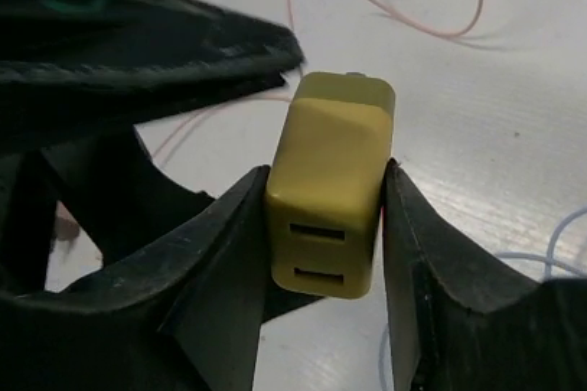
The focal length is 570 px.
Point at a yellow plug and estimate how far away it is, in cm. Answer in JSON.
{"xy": [328, 181], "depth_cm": 12.6}
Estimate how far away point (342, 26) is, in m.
0.48
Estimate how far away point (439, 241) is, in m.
0.09
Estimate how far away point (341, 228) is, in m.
0.12
